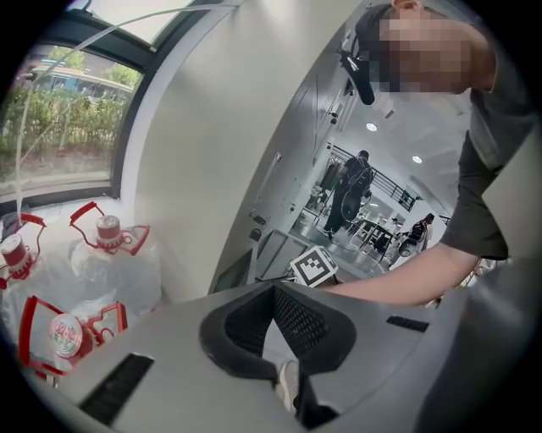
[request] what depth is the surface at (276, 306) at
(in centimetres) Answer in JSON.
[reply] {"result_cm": 9.4}
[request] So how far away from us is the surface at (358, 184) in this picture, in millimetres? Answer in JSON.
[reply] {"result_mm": 2091}
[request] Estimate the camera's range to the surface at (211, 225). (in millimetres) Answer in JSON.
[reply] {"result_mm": 225}
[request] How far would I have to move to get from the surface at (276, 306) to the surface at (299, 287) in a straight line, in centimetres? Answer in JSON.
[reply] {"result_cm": 2.5}
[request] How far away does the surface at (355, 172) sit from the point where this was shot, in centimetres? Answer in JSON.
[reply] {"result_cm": 208.3}
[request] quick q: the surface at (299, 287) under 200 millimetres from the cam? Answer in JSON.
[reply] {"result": true}
